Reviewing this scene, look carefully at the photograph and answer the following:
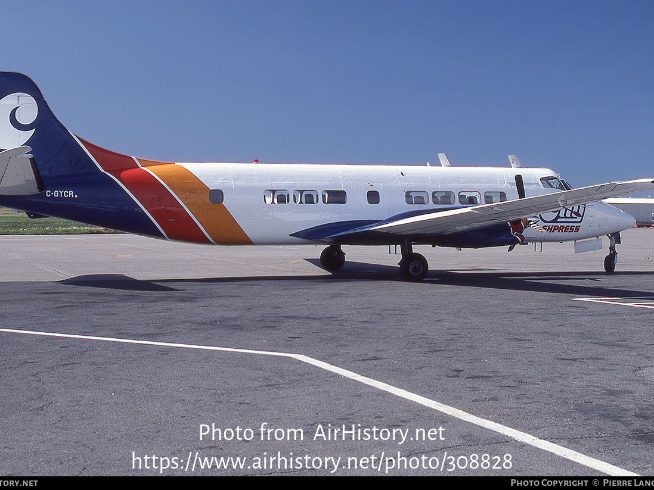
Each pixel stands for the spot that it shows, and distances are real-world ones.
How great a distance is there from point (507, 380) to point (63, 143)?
14637mm

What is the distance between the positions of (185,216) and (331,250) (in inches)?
229

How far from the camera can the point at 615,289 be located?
15760 mm

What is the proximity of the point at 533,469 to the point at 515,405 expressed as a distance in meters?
1.54

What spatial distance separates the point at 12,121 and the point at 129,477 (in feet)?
50.5

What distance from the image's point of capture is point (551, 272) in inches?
845

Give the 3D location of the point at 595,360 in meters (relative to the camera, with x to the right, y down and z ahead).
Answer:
(3.50, 1.51, 7.83)

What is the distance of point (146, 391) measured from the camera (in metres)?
6.26

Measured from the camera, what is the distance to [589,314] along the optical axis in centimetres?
1165

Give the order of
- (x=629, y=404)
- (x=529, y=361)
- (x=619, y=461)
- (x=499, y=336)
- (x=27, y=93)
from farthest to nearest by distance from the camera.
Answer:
1. (x=27, y=93)
2. (x=499, y=336)
3. (x=529, y=361)
4. (x=629, y=404)
5. (x=619, y=461)

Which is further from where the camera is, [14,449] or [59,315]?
[59,315]

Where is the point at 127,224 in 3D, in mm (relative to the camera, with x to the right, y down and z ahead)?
(-5746, -584, 17217)

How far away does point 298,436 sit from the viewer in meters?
4.98

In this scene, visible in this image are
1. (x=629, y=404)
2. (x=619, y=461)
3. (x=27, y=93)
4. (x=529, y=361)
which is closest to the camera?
(x=619, y=461)

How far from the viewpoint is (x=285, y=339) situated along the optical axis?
9042mm

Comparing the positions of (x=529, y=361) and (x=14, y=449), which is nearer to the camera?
(x=14, y=449)

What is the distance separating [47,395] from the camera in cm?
611

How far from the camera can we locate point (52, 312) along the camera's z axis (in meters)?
11.4

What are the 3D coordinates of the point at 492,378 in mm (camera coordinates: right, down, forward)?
(1905, 1535, 6895)

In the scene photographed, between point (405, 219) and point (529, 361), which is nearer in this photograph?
point (529, 361)

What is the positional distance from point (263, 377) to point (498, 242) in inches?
521

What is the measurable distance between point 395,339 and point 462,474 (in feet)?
15.9

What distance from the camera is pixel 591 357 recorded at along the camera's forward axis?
26.2 ft
